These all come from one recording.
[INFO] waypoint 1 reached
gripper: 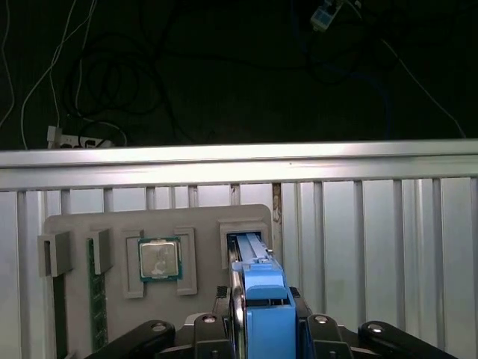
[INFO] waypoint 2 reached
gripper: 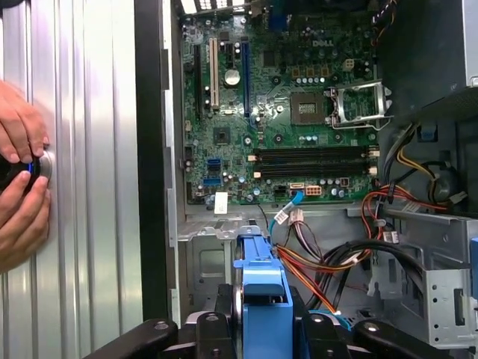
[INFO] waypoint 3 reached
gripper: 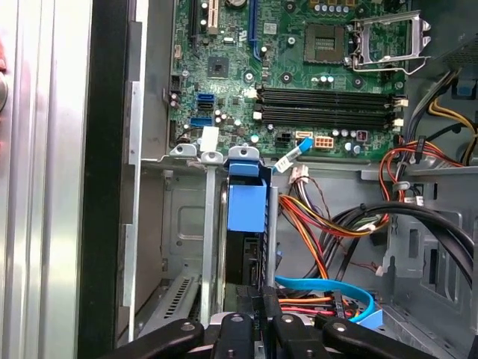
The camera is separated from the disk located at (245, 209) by 16.9 cm.
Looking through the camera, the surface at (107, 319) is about 15.3 cm away.
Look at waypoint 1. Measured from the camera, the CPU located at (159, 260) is 25.7 cm away.
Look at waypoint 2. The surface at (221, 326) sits 10.4 cm from the camera.
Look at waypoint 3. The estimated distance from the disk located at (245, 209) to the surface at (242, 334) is 8.0 cm.
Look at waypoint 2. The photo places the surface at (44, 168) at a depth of 38.9 cm.
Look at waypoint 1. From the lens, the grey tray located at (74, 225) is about 26.5 cm away.
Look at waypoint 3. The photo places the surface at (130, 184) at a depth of 16.0 cm.
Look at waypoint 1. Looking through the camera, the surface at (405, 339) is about 10.0 cm away.
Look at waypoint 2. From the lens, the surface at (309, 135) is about 37.4 cm away.
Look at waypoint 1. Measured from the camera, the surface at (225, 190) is 28.1 cm away.
